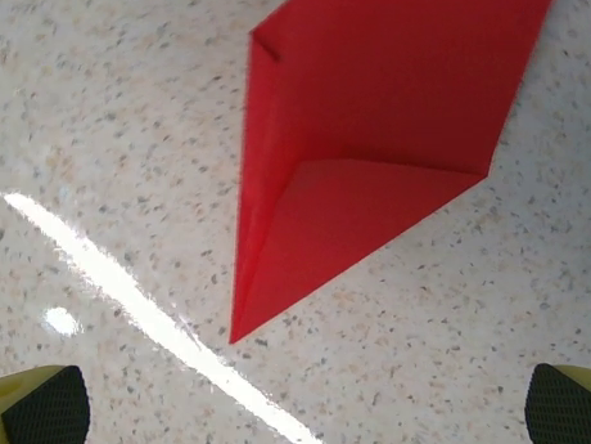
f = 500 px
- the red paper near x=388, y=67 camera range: 18.4 centimeters
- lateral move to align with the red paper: 3.0 centimeters to the right
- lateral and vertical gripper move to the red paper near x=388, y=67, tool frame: 3.0 centimeters to the right / 3.6 centimeters up
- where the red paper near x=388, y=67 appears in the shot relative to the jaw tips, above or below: above
